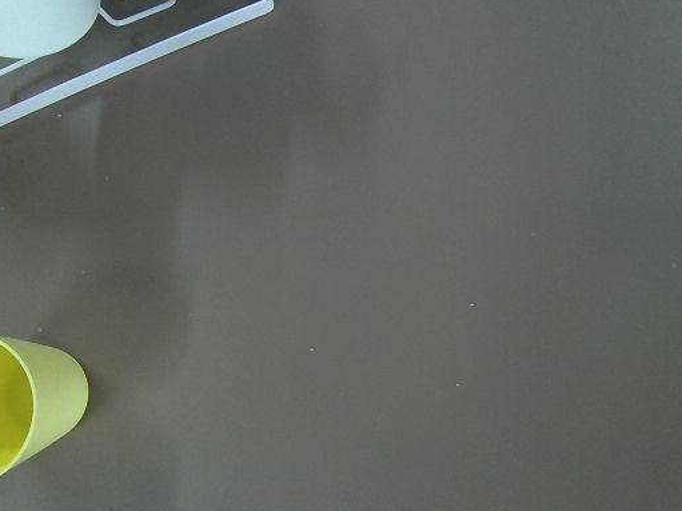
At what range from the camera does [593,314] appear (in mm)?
382

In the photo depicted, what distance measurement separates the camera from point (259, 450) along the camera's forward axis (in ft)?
1.249

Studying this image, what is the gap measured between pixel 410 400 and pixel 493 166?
0.517 ft

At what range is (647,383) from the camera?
1.233 feet

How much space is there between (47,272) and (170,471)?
0.488 feet

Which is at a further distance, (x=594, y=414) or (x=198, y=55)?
(x=198, y=55)

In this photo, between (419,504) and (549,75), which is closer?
(419,504)

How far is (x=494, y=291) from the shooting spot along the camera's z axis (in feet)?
1.268

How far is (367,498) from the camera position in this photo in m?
0.375

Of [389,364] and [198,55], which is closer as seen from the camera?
[389,364]

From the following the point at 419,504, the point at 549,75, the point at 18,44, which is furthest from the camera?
the point at 549,75

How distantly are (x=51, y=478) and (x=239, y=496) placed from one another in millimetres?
118

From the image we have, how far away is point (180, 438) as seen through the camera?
1.258ft

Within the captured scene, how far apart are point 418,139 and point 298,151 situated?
0.078 m

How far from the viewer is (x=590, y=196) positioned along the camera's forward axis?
1.283 feet

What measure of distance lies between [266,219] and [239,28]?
12.9 cm

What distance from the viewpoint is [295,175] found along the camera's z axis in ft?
1.313

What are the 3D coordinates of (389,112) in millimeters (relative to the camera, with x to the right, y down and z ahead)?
(31, -92, 403)

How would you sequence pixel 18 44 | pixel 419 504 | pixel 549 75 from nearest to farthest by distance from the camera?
1. pixel 18 44
2. pixel 419 504
3. pixel 549 75

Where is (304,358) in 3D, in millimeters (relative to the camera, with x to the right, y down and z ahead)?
(-23, 64, 386)

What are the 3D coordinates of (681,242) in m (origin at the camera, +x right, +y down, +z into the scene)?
(0.213, -0.008, 0.385)

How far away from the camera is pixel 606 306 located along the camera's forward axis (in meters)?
0.382

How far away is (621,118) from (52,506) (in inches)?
17.05
